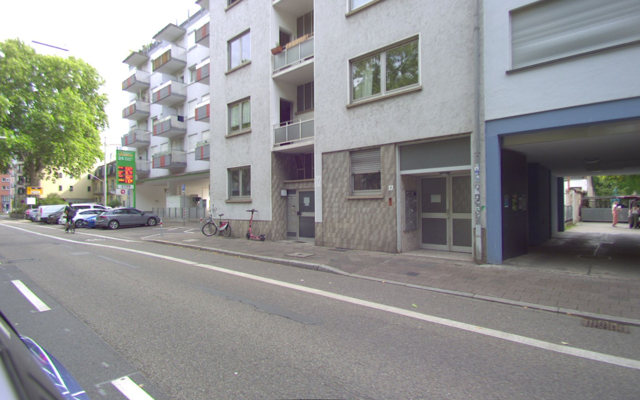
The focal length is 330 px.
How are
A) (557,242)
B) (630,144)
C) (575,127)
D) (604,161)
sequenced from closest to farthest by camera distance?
(575,127) → (630,144) → (604,161) → (557,242)

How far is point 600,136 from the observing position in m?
7.52

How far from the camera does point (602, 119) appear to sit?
259 inches

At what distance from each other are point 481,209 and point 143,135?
33133mm

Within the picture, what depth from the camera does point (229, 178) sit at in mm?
15164

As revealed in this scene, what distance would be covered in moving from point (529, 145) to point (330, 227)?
602 cm

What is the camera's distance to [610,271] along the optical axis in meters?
6.78

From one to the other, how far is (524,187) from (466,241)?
2.14 m

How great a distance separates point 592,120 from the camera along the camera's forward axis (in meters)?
6.71

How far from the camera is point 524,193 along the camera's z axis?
920cm

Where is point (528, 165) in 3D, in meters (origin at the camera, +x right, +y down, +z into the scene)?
(6.03, -0.92, 9.41)

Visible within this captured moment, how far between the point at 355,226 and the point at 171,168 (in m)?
22.9

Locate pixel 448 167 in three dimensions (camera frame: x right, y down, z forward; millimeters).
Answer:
(3477, -801, 8648)

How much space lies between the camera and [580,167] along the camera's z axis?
525 inches

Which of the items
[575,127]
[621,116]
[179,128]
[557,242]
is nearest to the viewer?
[621,116]

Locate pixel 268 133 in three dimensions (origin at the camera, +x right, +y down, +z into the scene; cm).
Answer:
(-185, -251, 1320)

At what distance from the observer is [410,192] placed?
9.89 meters

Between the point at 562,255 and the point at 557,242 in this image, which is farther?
the point at 557,242

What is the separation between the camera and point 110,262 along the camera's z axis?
9.12m

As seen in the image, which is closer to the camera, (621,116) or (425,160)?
(621,116)

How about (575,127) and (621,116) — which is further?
(575,127)

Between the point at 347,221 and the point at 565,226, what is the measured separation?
14.1 metres

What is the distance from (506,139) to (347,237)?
5122mm
